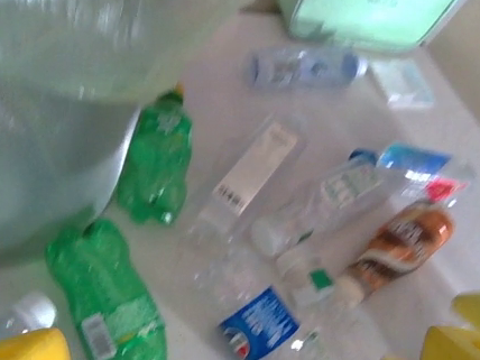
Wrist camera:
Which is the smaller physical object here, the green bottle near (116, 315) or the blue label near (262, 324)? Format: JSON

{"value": "blue label"}

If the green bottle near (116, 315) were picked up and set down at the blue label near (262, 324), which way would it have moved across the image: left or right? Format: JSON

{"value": "right"}

